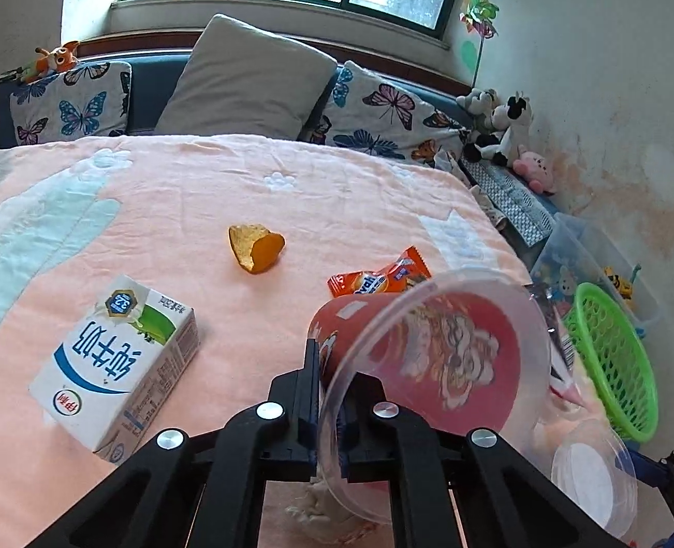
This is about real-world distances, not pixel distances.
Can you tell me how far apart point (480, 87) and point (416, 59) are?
0.503 metres

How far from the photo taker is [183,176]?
347mm

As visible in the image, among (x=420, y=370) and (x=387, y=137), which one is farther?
(x=387, y=137)

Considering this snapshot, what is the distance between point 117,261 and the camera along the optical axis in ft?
0.772

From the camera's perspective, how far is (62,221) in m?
0.247

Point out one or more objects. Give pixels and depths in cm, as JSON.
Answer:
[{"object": "orange wrapper", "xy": [379, 279], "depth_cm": 25.8}, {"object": "milk carton", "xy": [120, 362], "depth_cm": 13.9}, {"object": "red noodle cup", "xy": [446, 351], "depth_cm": 13.3}]

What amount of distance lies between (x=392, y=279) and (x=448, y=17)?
2.184 m

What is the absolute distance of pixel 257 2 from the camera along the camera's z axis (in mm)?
1203

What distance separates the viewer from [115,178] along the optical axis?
31.6 cm

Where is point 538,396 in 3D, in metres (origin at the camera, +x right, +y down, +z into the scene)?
(0.095, 0.057, 0.120)

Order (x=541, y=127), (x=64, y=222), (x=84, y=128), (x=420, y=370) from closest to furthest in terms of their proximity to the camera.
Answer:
(x=420, y=370) → (x=64, y=222) → (x=84, y=128) → (x=541, y=127)

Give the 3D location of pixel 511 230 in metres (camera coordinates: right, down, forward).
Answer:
(0.631, -0.155, 1.024)

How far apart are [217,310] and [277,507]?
148mm

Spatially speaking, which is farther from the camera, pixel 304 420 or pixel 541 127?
pixel 541 127

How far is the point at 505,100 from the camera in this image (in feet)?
3.968

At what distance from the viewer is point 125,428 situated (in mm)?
128

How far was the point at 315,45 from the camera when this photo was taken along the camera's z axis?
3.917 feet

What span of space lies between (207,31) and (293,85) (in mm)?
380
